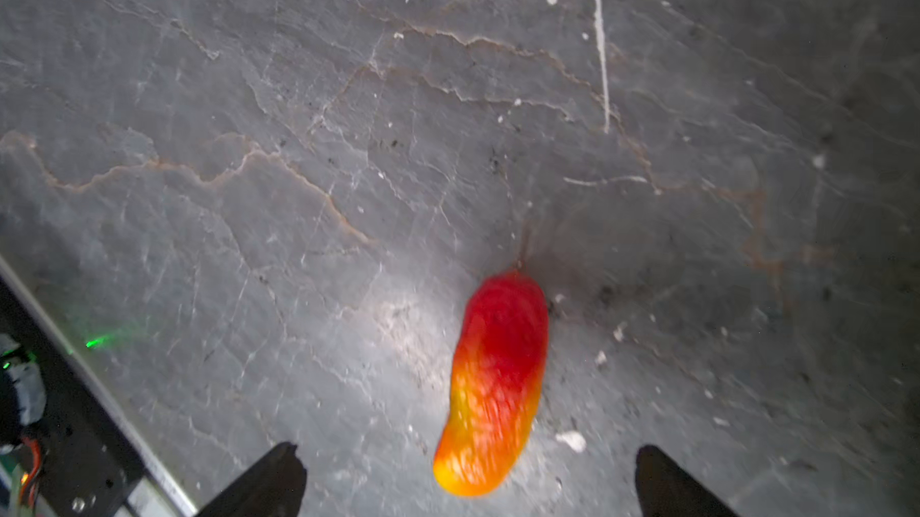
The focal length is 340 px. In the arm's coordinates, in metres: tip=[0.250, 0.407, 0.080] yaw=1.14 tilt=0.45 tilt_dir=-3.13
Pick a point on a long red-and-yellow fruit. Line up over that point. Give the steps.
Long red-and-yellow fruit: pixel (501, 352)
Spot straight below the gripper: (496, 411)
Error right in the picture ≈ 0.002 m
Error up in the picture ≈ 0.021 m
Picture right, in the arm's axes = (cos(yaw), sin(yaw)) = (cos(1.14), sin(1.14)) = (0.418, 0.909)
Picture up, in the arm's axes = (-sin(yaw), cos(yaw)) = (-0.909, 0.418)
Move = error right × picture right + error up × picture up = 0.002 × (0.418, 0.909) + 0.021 × (-0.909, 0.418) = (-0.018, 0.011) m
Goal = tip + move = (0.250, 0.407) + (-0.018, 0.011) = (0.232, 0.418) m
Distance to move = √((-0.018)² + 0.011²) = 0.021 m
Lined up before moving (within 0.02 m)? 0.021 ≥ 0.02, so no
